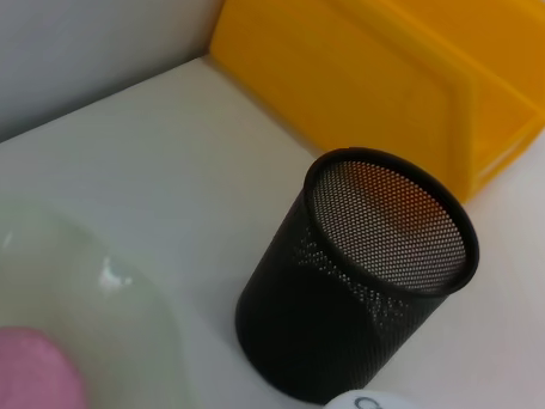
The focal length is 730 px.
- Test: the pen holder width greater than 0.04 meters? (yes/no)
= yes
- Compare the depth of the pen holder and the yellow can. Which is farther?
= yellow can
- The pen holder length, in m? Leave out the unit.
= 0.129
